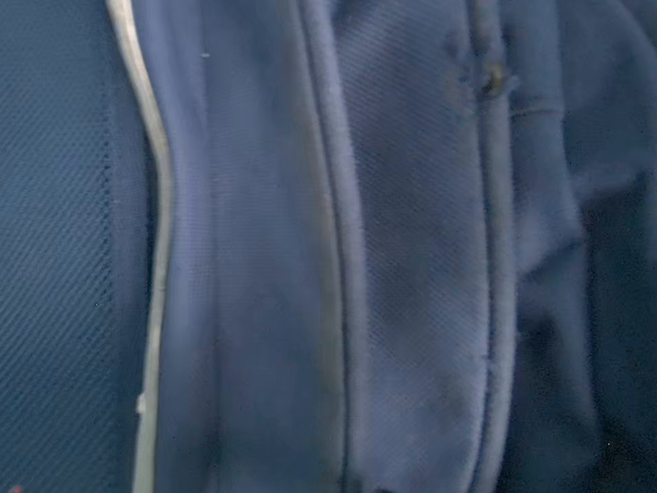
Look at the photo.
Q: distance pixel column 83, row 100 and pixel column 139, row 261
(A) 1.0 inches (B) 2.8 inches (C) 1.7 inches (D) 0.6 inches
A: (C)
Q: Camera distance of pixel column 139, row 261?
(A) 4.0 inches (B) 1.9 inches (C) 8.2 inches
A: (A)
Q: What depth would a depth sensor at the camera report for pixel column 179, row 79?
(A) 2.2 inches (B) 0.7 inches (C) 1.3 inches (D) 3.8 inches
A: (D)
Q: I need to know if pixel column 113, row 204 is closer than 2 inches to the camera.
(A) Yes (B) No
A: (B)
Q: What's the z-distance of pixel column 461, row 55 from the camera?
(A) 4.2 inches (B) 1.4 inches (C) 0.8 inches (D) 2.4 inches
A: (A)
